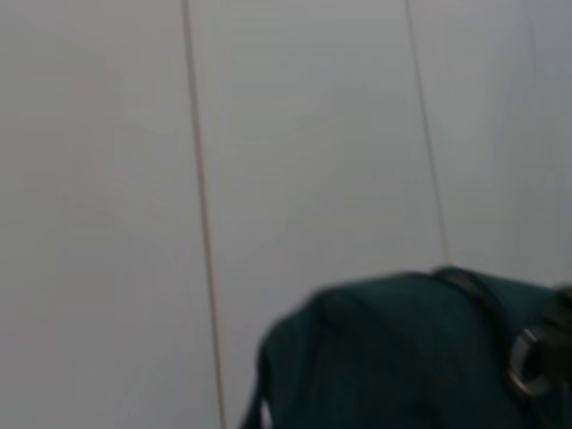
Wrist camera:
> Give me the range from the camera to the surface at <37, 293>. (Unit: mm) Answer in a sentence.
In this image, the depth of the surface at <37, 293> is roughly 427mm.
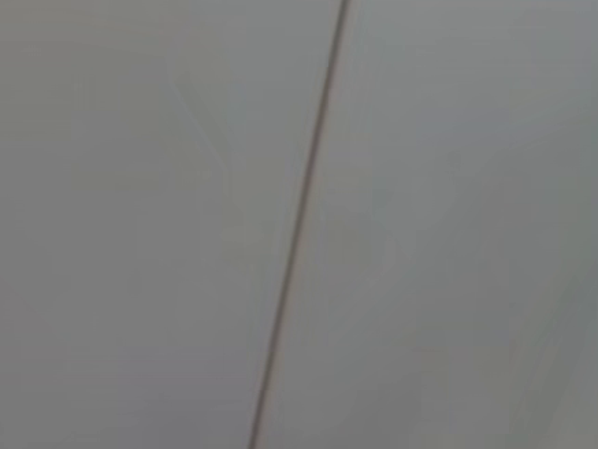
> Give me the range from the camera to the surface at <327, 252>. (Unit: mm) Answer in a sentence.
In this image, the depth of the surface at <327, 252> is roughly 393mm.
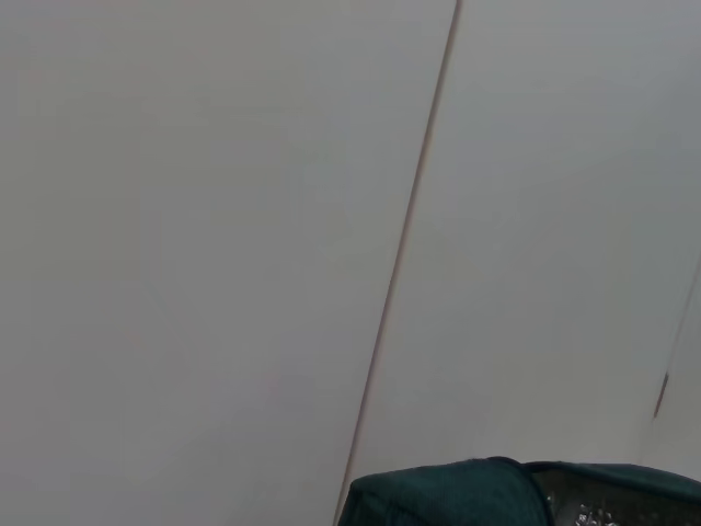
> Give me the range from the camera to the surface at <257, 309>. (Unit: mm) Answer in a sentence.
In this image, the depth of the surface at <257, 309> is roughly 326mm.
